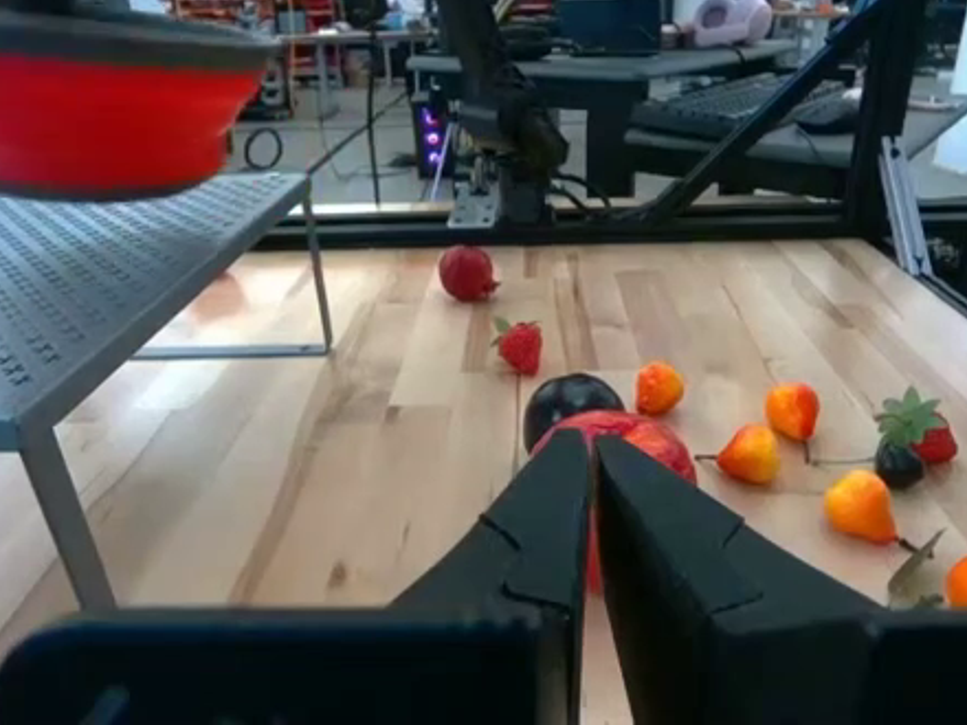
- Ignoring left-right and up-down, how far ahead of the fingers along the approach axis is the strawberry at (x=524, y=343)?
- Approx. 41.1 cm.
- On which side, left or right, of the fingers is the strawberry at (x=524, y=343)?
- Left.
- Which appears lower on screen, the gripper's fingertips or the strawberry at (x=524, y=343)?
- The gripper's fingertips.
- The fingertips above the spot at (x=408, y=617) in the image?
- Yes.
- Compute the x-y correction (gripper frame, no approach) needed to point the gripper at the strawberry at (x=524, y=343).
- Left 1.1 cm, then down 13.4 cm.
